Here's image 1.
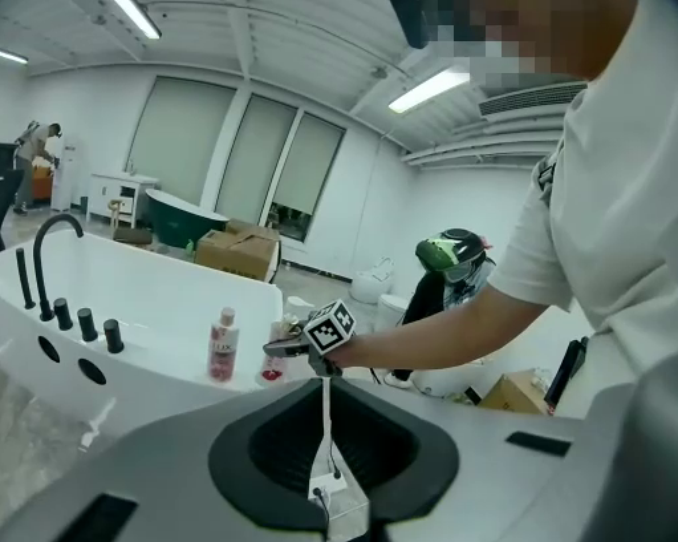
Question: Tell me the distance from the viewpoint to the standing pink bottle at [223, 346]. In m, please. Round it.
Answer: Roughly 0.4 metres from the viewpoint.

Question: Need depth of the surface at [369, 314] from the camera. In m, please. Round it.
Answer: 2.8 metres from the camera.

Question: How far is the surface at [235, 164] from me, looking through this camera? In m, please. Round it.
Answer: Roughly 2.7 metres from the viewpoint.

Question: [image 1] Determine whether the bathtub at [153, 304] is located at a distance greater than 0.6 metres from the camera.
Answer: Yes.

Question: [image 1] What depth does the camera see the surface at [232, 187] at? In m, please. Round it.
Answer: Estimated at 2.8 metres.

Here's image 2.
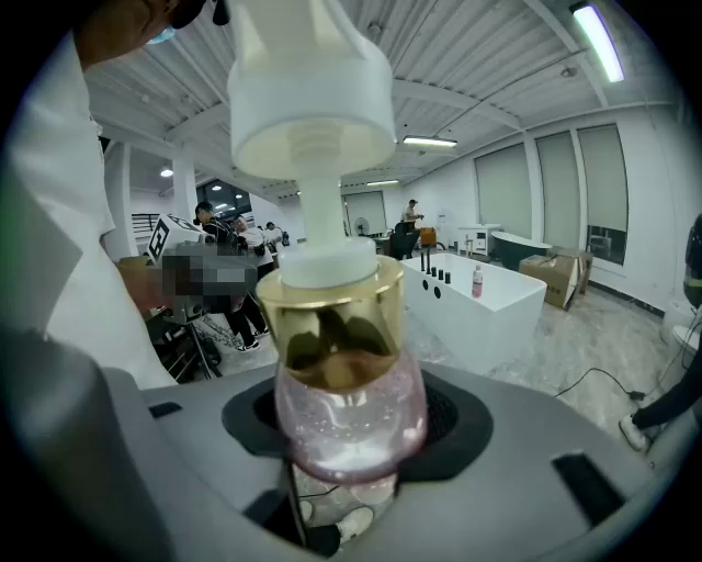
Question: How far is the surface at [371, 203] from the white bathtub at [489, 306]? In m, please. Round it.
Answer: Straight line: 6.7 metres.

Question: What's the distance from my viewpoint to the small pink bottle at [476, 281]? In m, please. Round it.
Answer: Looks like 0.9 metres.

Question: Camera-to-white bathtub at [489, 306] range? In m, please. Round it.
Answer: The depth is 0.8 metres.

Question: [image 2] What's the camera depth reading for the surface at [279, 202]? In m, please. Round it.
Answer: That's 6.2 metres.

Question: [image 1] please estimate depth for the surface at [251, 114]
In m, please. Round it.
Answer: Somewhere near 2.6 metres.

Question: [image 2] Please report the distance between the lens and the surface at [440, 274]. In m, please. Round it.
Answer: Roughly 1.3 metres from the viewpoint.

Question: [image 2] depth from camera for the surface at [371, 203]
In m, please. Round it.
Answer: 6.6 metres from the camera.

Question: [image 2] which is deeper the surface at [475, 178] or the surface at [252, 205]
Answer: Looks like the surface at [252, 205].

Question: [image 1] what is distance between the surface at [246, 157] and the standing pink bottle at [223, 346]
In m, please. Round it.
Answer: About 3.3 metres, straight-line.

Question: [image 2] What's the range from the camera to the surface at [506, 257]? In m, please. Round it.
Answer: The camera is 2.5 metres from the surface at [506, 257].

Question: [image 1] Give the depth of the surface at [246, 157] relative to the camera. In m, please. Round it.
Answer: It's about 2.8 metres away.

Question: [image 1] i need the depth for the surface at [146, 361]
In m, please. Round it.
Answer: About 0.4 metres.

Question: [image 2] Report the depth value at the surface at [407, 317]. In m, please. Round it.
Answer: I'd estimate 1.8 metres.

